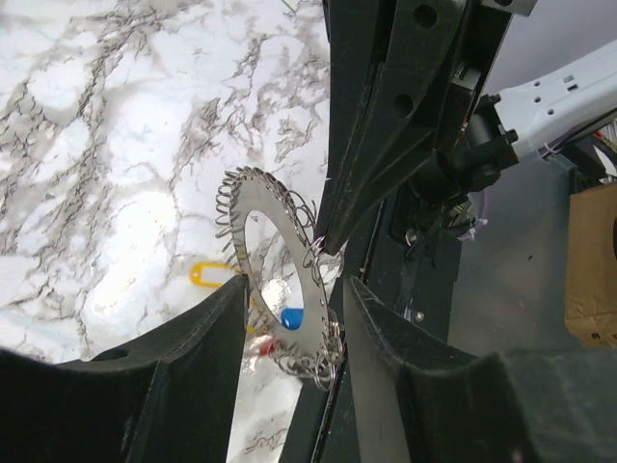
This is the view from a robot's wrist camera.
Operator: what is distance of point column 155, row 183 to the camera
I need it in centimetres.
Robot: around 36.6 centimetres
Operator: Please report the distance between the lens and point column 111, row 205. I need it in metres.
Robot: around 0.340 metres
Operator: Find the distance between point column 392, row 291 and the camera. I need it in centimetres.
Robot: around 44.6 centimetres
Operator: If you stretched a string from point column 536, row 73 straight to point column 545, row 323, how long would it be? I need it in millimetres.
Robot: around 427 millimetres
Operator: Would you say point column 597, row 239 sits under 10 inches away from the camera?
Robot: no
